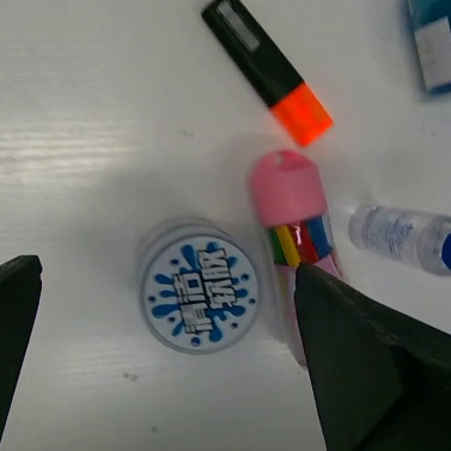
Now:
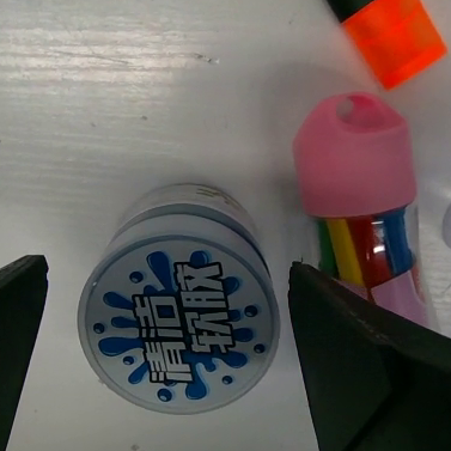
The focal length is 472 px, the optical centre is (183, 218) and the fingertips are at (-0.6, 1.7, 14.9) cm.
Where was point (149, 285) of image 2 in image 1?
[182, 267]
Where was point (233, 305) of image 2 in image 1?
[234, 274]
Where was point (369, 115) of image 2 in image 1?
[292, 161]
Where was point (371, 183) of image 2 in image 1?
[299, 201]
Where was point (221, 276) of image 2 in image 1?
[225, 257]
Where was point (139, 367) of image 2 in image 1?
[178, 324]
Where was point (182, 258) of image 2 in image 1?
[201, 248]
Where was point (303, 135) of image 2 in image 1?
[252, 176]
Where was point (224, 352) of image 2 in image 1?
[230, 306]
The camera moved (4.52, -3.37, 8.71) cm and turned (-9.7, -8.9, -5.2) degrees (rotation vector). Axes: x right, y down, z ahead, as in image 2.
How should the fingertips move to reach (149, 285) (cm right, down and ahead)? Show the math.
Match in image 1: (182, 267)
Lens distortion: small
Corrected for the turn = (182, 267) rotated by (9.7, 8.9, 5.2) degrees = (255, 190)
Shift in x = 255 - 149 = 106 px
Pixels from centre = 255 - 183 = 72 px
Depth = (focal length · move right - pixels from centre · move ahead) / shift = (472 · 4.52 - 72 · 8.71) / 106 = (2133.44 - 627.12) / 106 = 1506.32 / 106 = 14.2 cm
Right of the camera = (x - centre x) · depth / focal length = (149 - 183) · 14.2 / 472 = -1.0 cm
Down from the camera = (y - centre y) · depth / focal length = (285 - 218) · 14.2 / 472 = 2.0 cm
From the fingertips = (right, down, depth) - fingertips = (-1.0, 2.0, 14.2) - (-0.6, 1.7, 14.9) = (-0.4, 0.3, -0.7) cm
Would closing now pinch that exact spot? yes
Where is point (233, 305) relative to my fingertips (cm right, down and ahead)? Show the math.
Match in image 1: (234, 274)
Lens distortion: small
Corrected for the turn = (234, 274) rotated by (9.7, 8.9, 5.2) degrees = (308, 202)
Shift in y = 202 - 305 = -103 px
Pixels from centre = 202 - 218 = -16 px
Depth = (focal length · move down - pixels from centre · move ahead) / shift = (472 · (-3.37) - (-16) · 8.71) / (-103) = (-1590.64 - (-139.36)) / (-103) = -1451.28 / (-103) = 14.1 cm
Right of the camera = (x - centre x) · depth / focal length = (233 - 183) · 14.1 / 472 = 1.5 cm
Down from the camera = (y - centre y) · depth / focal length = (305 - 218) · 14.1 / 472 = 2.6 cm
From the fingertips = (right, down, depth) - fingertips = (1.5, 2.6, 14.1) - (-0.6, 1.7, 14.9) = (2.1, 0.9, -0.8) cm
Would closing now pinch that exact spot? maybe
